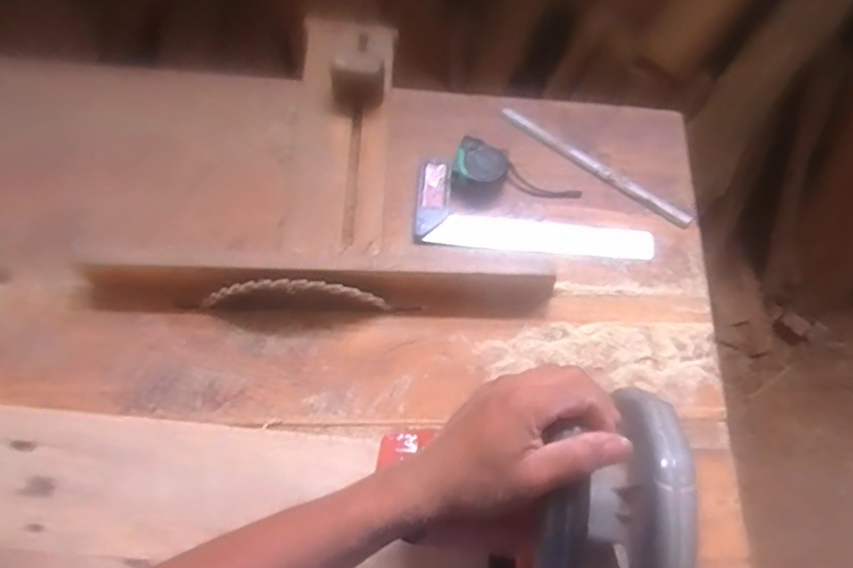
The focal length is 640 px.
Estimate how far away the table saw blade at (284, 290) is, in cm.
72.5
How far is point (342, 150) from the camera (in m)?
0.792
